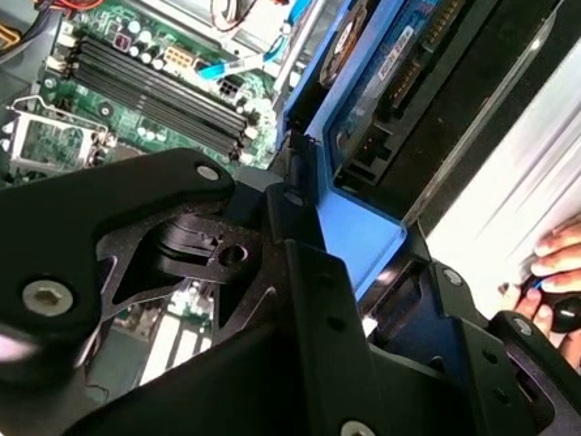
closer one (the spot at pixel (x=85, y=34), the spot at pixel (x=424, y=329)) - The spot at pixel (x=424, y=329)
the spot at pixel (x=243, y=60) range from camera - 33.1 centimetres
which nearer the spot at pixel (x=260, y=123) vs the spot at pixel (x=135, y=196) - The spot at pixel (x=135, y=196)
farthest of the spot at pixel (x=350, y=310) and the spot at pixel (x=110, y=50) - The spot at pixel (x=110, y=50)
